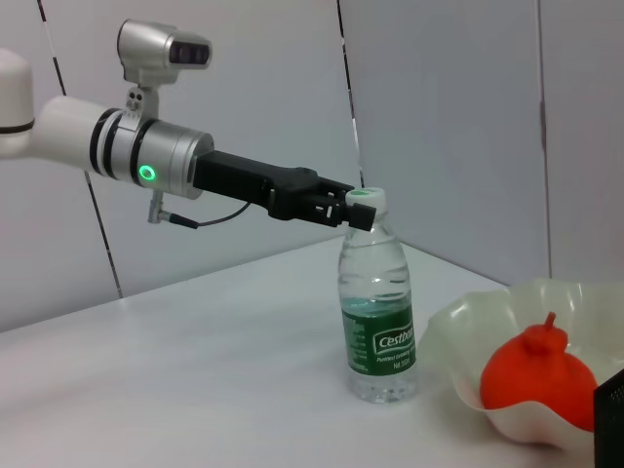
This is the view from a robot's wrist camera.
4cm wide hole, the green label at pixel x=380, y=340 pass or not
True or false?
False.
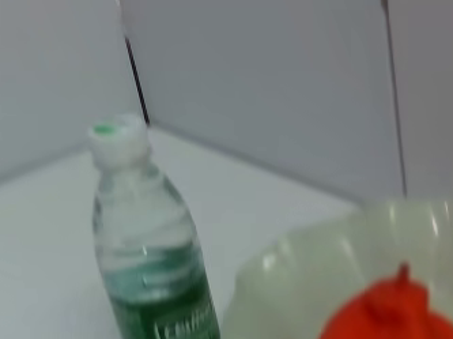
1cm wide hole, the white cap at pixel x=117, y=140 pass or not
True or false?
False.
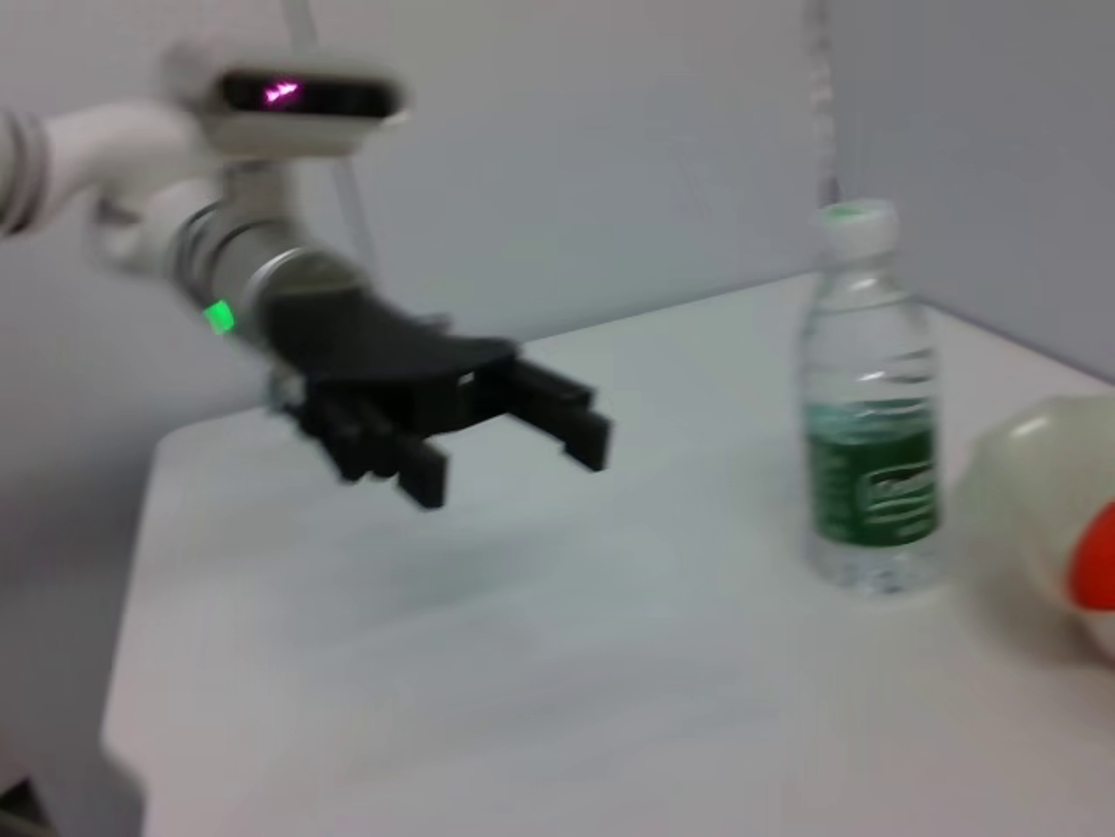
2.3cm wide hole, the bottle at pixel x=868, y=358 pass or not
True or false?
False.
